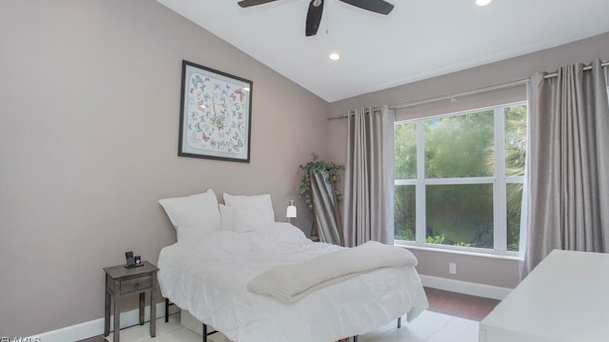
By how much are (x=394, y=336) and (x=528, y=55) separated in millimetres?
3120

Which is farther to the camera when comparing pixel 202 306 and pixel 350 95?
pixel 350 95

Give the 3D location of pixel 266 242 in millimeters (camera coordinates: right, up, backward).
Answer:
(-378, -704, -3165)

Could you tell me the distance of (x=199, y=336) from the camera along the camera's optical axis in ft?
8.63

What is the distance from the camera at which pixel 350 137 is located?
15.4ft

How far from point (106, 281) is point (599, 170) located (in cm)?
438

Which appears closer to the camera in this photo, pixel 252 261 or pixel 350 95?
pixel 252 261

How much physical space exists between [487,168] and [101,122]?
13.3 feet

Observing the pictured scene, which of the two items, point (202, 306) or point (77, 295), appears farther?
point (77, 295)

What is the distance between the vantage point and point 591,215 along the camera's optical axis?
9.50 feet

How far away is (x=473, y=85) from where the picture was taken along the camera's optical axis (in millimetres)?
3764

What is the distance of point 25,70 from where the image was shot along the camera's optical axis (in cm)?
238

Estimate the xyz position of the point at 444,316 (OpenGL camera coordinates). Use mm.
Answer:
(1337, -1390, -3082)

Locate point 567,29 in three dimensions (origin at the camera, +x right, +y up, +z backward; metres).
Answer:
(2.42, 1.31, -3.00)

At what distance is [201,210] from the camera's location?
3.19 m

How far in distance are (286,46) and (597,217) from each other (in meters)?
3.50

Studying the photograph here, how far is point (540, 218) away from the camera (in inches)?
126

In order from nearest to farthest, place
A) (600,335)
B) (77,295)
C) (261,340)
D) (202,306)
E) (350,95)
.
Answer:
(600,335)
(261,340)
(202,306)
(77,295)
(350,95)

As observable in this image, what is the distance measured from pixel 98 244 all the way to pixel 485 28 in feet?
13.2

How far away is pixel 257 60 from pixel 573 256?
3.64 meters

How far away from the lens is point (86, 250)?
2645 millimetres

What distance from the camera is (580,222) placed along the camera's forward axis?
2.91 m

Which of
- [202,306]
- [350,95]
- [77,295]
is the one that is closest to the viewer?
[202,306]
